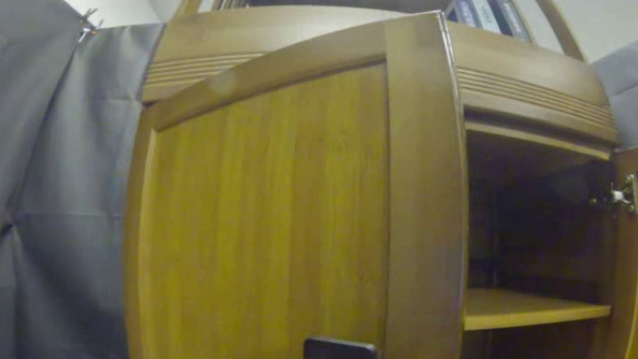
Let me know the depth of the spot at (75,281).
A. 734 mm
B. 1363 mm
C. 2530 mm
A. 734 mm
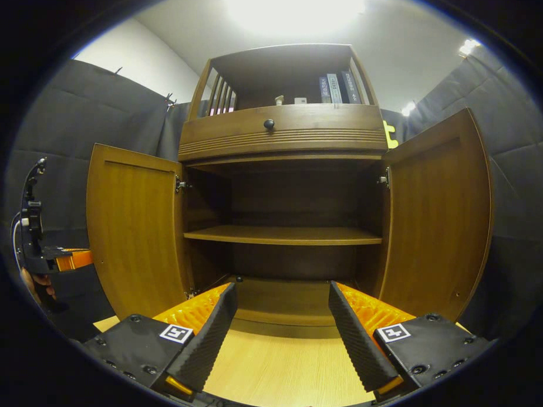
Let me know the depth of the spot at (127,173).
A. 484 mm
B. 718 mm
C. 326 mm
C. 326 mm
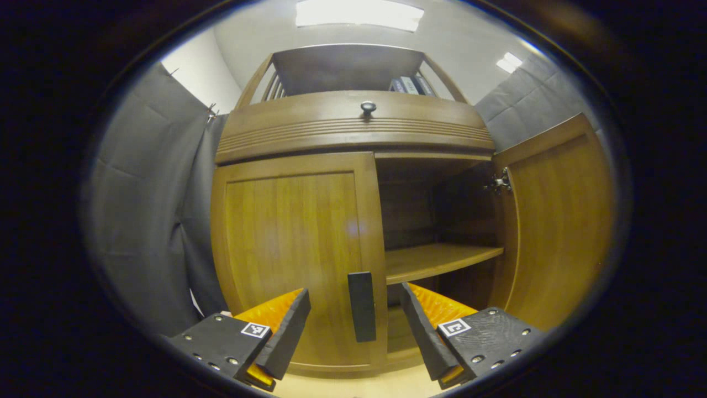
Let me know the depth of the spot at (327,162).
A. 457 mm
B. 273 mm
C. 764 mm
B. 273 mm
